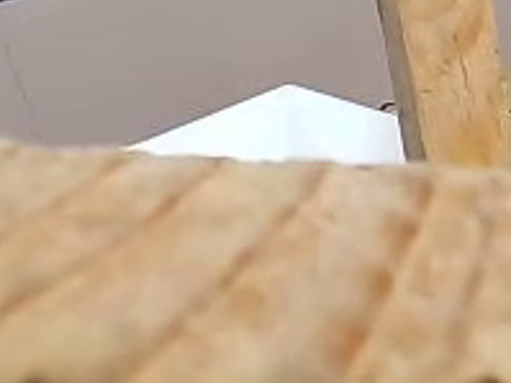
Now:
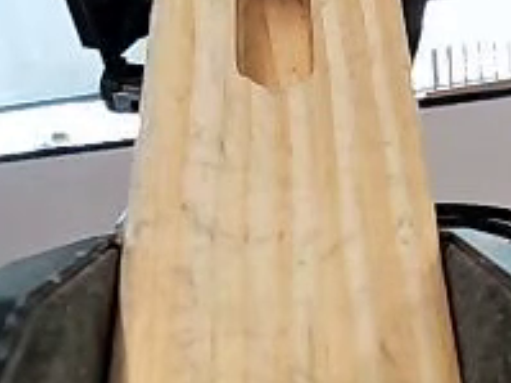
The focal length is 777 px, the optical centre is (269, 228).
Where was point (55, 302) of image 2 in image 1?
on the gripper
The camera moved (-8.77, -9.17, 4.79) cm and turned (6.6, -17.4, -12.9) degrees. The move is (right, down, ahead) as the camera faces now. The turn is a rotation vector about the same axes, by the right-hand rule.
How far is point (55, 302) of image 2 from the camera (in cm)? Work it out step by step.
In image 1: it moves with the camera, so can't triangulate
Estimated depth ~ 7.3 cm
